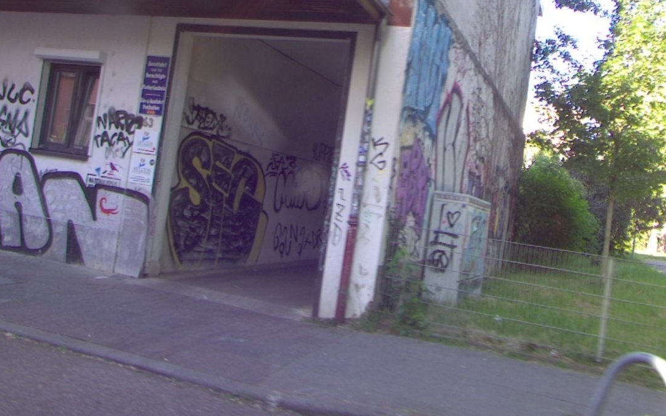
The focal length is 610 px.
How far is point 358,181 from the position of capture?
7.04 m

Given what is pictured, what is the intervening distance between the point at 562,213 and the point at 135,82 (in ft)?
44.7

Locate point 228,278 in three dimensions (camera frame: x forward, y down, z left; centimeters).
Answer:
(920, 100, 152)

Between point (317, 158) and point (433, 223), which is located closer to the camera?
point (433, 223)

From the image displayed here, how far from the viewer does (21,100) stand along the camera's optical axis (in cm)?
925

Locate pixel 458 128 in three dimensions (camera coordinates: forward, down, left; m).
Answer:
(9.72, -1.24, -2.04)

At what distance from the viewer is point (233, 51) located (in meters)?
9.45

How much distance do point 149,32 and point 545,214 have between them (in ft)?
40.7

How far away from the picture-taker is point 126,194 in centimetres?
845

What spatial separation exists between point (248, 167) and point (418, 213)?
339 centimetres

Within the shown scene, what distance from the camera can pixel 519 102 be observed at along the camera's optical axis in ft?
53.0

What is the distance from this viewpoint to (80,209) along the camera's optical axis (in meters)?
8.78

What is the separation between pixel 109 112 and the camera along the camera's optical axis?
866 centimetres

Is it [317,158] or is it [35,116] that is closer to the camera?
[35,116]

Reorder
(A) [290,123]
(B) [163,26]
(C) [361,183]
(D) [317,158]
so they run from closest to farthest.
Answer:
1. (C) [361,183]
2. (B) [163,26]
3. (A) [290,123]
4. (D) [317,158]

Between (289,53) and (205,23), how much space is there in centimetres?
270

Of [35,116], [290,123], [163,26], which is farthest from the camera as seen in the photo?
[290,123]

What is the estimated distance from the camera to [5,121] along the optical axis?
9.42 meters

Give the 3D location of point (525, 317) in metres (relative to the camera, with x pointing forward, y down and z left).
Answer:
(7.41, 1.30, -2.38)

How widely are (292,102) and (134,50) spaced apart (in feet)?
11.2

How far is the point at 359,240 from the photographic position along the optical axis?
23.4ft

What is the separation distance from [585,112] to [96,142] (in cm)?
1169

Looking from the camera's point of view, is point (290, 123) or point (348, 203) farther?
point (290, 123)
